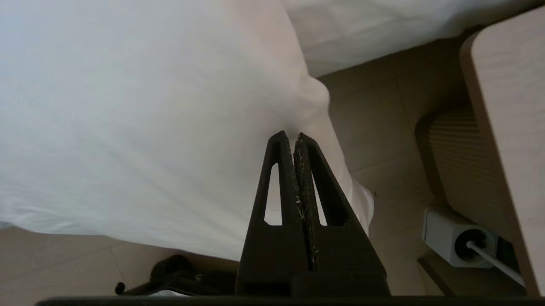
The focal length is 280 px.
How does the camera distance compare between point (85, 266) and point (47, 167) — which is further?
point (85, 266)

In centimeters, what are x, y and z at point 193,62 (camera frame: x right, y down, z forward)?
(-4.4, -5.0, 15.1)

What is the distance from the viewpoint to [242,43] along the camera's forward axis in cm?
14.6

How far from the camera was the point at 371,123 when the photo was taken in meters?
0.74

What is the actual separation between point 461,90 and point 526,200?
0.56 metres

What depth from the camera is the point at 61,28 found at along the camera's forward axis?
14.7 cm

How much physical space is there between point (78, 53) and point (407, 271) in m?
0.91

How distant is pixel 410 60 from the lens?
0.71 meters

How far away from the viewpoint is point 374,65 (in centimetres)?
72.2

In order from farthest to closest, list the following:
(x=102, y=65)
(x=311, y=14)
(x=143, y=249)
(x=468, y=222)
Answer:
(x=143, y=249) > (x=468, y=222) > (x=311, y=14) > (x=102, y=65)

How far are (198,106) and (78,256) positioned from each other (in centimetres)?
100.4

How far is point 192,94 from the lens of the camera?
0.522ft

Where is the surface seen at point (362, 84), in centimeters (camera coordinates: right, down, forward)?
(23.8, -18.4, 72.9)

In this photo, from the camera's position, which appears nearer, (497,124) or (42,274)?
(497,124)

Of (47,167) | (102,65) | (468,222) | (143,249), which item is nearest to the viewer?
(102,65)

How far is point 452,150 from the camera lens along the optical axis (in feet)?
1.87

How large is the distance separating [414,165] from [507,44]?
1.806 ft

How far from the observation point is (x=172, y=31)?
0.14 meters

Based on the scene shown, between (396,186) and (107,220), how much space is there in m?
0.72

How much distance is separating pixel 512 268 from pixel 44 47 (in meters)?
0.78

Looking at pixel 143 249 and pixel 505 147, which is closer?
pixel 505 147

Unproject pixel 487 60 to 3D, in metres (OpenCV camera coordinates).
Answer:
(0.191, -0.084, 0.243)

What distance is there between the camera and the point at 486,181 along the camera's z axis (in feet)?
1.59
